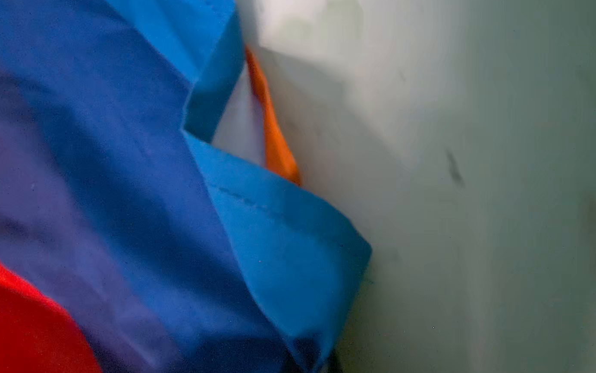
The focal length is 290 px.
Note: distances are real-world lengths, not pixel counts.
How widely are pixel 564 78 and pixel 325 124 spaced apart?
0.217 feet

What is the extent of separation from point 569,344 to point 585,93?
6.3 centimetres

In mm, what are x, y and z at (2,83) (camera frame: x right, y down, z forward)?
(-116, -38, 116)

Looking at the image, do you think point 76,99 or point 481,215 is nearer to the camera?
point 481,215

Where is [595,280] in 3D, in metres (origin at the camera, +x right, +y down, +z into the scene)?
(0.078, 0.023, 0.075)

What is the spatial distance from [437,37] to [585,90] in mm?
39

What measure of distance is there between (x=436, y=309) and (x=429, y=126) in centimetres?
5.2

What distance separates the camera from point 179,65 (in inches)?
3.98

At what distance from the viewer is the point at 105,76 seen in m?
0.103

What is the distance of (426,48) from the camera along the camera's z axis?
85 mm

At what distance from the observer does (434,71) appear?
0.277 feet

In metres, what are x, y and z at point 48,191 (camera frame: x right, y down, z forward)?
(-0.092, 0.001, 0.110)

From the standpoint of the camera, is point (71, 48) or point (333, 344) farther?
point (71, 48)

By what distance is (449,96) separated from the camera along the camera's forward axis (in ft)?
0.274

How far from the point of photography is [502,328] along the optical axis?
0.275 ft

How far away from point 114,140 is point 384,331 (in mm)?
109

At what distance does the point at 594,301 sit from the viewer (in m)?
0.075

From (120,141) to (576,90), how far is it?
0.452 ft

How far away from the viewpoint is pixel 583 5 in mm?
71

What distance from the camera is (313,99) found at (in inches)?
3.84

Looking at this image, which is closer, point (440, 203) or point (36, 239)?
point (440, 203)
